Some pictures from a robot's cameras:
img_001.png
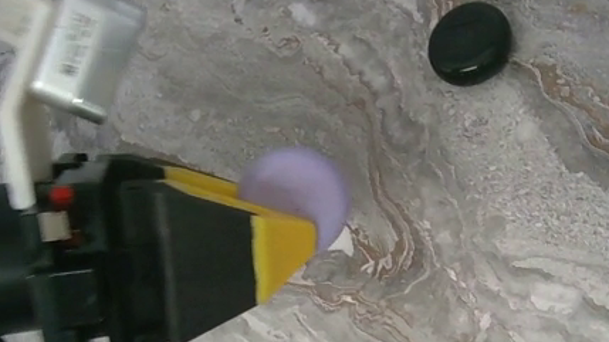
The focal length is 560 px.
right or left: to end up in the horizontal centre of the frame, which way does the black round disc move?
left
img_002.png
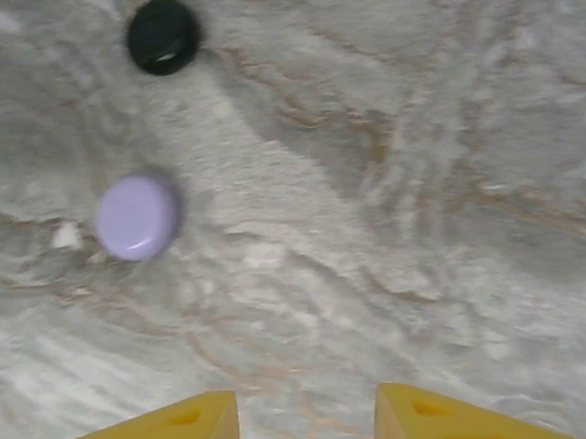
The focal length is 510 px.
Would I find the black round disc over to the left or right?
left
